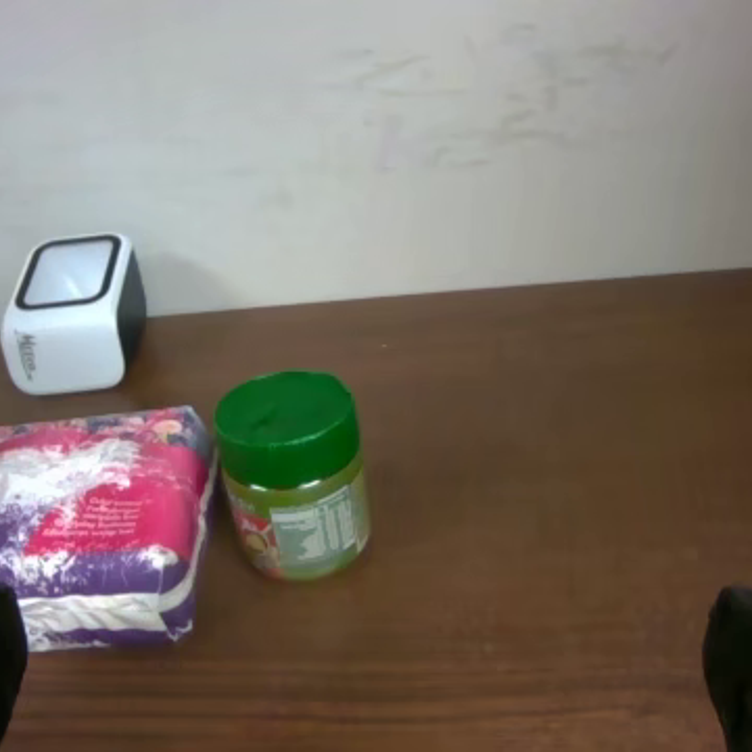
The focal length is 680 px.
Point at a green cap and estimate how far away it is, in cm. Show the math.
Pixel: (287, 420)
Opposite edges: (216, 430), (358, 430)
Size in the image = 358 − 216 = 142 px
Real size ≈ 6.4 cm
Distance = focal length × real size ÷ size in the image = 680 × 6.4 ÷ 142 = 30.6 cm
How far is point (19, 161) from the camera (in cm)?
57.5
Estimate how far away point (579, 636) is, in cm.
29.1
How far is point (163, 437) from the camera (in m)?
0.353
